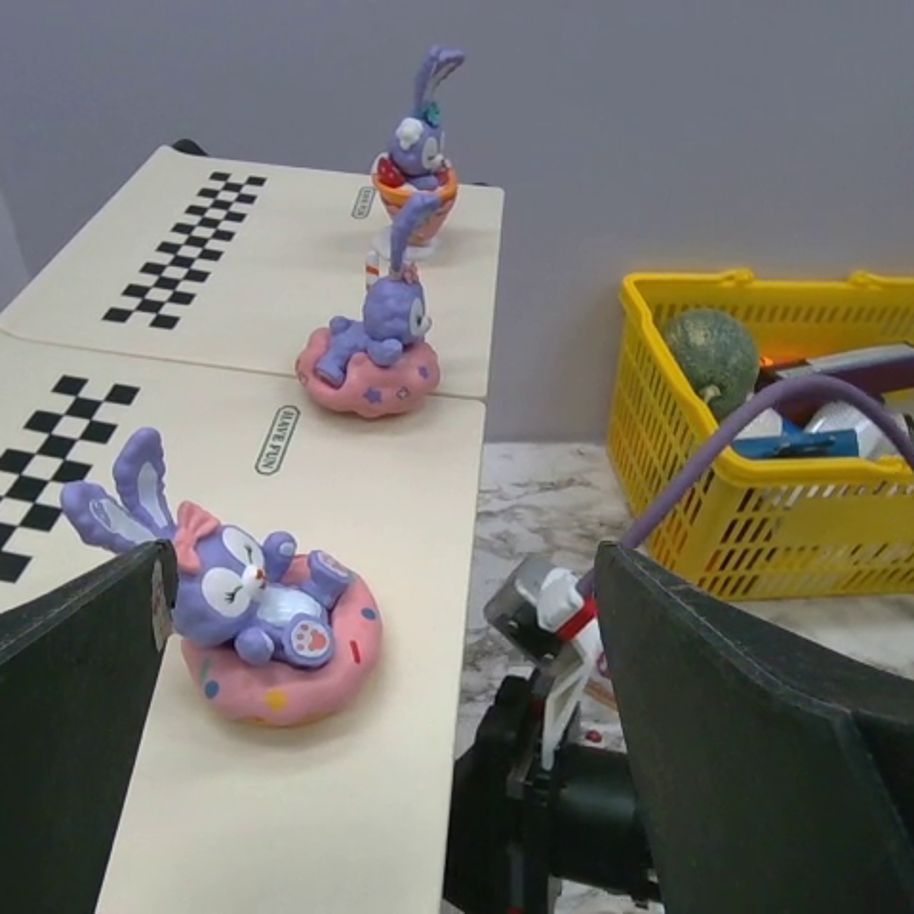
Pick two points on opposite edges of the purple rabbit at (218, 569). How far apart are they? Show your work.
True span ≈ 7.7 cm
Edges: (118, 496), (332, 652)
Apparent span = √((332 - 118)² + (652 - 496)²) = 265 px
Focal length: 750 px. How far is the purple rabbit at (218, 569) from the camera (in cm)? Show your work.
Distance = focal length · true span / apparent span = 750 · 7.7 / 265 = 21.8 cm
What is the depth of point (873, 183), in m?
0.792
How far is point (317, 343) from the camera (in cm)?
33.3
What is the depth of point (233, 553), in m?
0.220
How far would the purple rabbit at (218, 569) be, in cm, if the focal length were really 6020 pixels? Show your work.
Distance = focal length · true span / apparent span = 6020 · 7.7 / 265 = 174.9 cm
